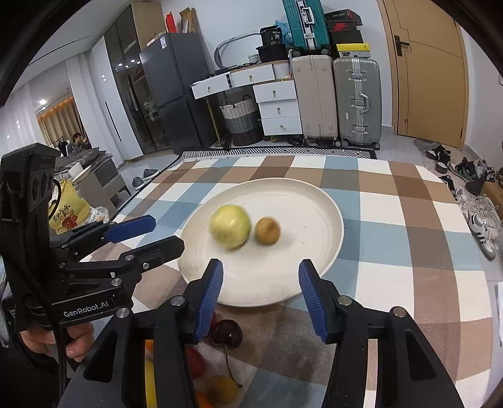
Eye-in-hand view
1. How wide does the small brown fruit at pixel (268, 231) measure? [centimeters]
Around 2.8 cm
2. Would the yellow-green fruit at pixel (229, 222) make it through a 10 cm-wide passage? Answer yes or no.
Yes
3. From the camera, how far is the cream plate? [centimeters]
Around 19.6 cm
